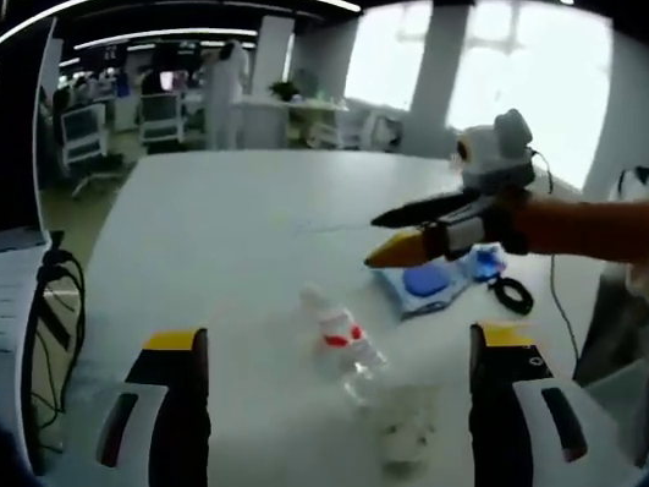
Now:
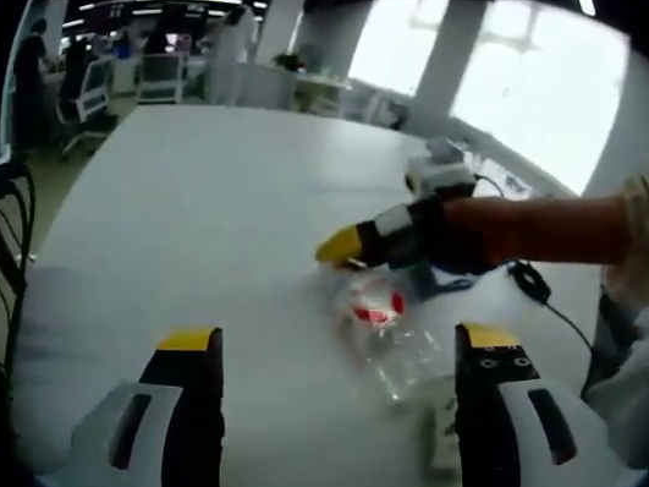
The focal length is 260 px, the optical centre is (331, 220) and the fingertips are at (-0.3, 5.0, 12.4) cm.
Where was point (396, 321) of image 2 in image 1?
[359, 345]
